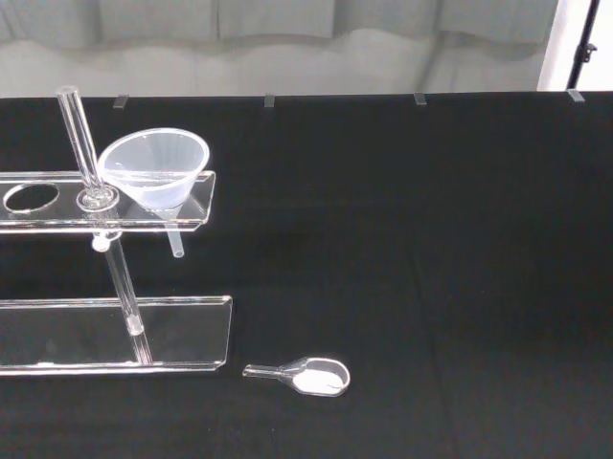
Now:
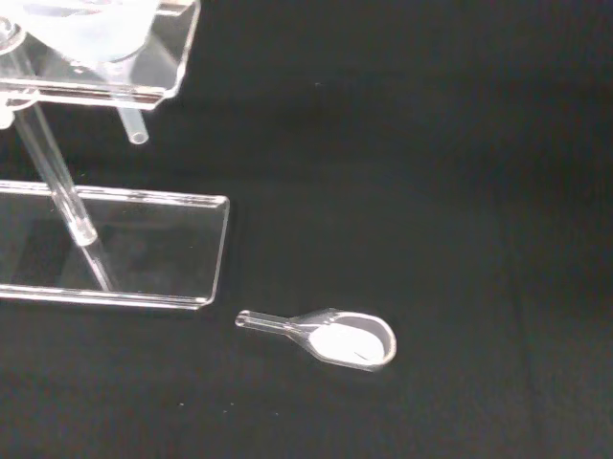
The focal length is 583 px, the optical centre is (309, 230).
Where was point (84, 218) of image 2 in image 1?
[137, 316]
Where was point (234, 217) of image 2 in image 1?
[236, 309]
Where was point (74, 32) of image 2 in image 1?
[152, 195]
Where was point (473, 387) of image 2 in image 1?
[404, 401]
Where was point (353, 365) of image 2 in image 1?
[323, 394]
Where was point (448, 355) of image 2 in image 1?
[387, 383]
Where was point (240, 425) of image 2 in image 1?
[250, 437]
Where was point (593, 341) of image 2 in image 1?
[483, 367]
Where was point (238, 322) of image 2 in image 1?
[243, 373]
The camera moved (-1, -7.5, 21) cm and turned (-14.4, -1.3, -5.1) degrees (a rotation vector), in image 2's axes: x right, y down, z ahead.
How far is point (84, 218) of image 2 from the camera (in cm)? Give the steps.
Same point in image 1: (137, 316)
Lens distortion: small
With the camera's turn undone = (137, 316) rotated by (14.4, 1.3, 5.1) degrees = (151, 154)
Parallax in x = 151 - 84 = 67 px
Pixels from centre = 151 - 309 = -158 px
Depth = (focal length * move right - pixels from centre * move ahead) / parallax = (583 * (-1) - (-158) * 21) / 67 = (-583 - (-3318)) / 67 = 2735 / 67 = 40.8 cm
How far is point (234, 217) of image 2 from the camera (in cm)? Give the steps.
Same point in image 1: (236, 309)
Lens distortion: small
With the camera's turn undone = (236, 309) rotated by (14.4, 1.3, 5.1) degrees = (249, 156)
Parallax in y = 156 - 217 = -61 px
Pixels from centre = 156 - 230 = -74 px
Depth = (focal length * move down - pixels from centre * move ahead) / parallax = (583 * (-7.5) - (-74) * 21) / (-61) = (-4372.5 - (-1554)) / (-61) = -2818.5 / (-61) = 46.2 cm
